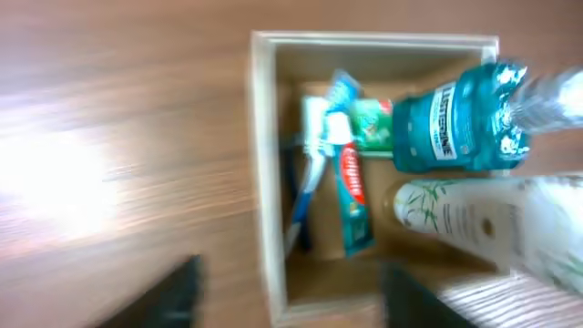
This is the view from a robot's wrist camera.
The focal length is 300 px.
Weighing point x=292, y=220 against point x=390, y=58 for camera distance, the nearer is point x=390, y=58.
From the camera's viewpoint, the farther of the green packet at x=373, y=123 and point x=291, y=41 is the green packet at x=373, y=123.
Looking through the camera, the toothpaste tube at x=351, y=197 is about 28 centimeters away.
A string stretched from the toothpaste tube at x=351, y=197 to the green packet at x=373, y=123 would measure 8 centimeters.
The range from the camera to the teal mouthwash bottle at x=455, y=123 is 22 centimeters.
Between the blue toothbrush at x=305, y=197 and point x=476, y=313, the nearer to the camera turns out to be the blue toothbrush at x=305, y=197.
